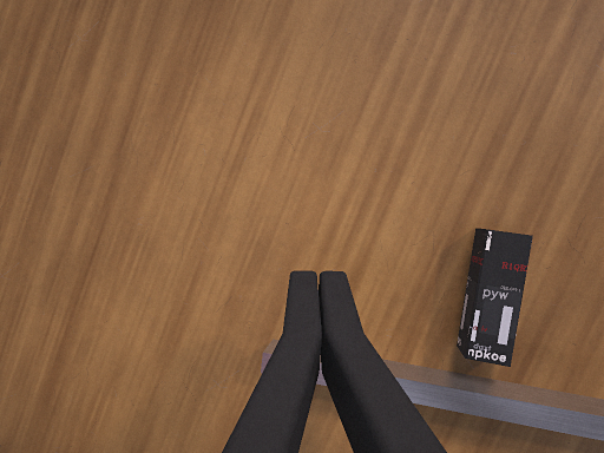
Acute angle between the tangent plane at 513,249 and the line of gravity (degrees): 90
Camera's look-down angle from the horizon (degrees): 80
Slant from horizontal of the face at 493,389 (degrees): 90
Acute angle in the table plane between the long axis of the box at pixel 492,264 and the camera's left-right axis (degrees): 82
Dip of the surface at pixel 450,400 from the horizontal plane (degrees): 0
